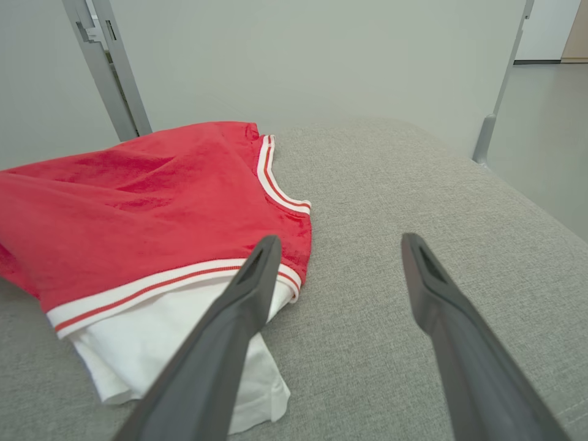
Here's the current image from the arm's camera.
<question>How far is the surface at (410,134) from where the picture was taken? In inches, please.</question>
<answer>17 inches or so.</answer>
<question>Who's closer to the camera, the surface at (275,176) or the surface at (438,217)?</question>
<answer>Going with the surface at (438,217).</answer>
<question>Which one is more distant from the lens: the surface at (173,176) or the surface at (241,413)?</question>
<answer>The surface at (173,176) is further.</answer>
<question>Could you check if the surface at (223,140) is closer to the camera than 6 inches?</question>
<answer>no</answer>
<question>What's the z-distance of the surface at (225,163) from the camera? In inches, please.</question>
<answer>12 inches from the camera.</answer>
